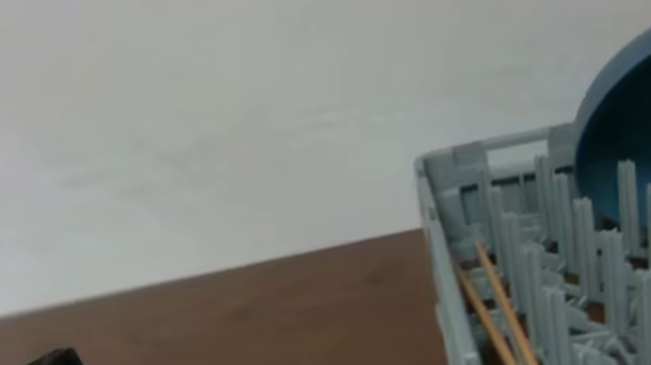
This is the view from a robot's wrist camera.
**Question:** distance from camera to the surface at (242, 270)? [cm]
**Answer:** About 65.7cm.

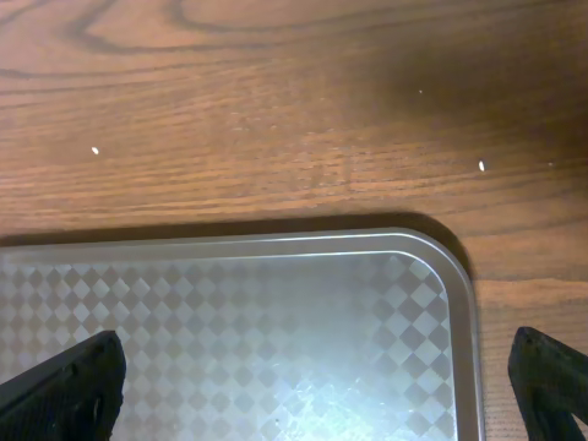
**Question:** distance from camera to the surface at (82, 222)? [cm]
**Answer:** About 32.5cm.

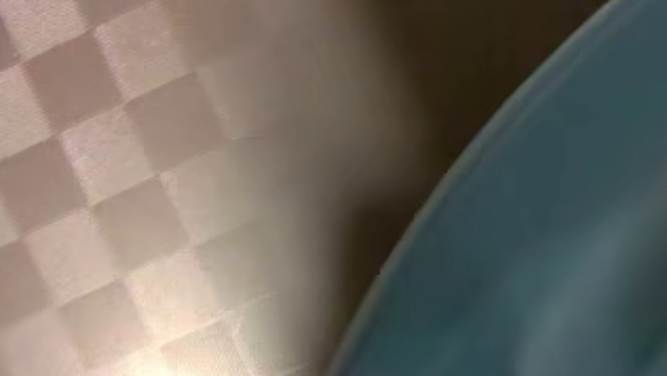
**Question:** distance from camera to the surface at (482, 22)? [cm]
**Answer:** About 11.2cm.

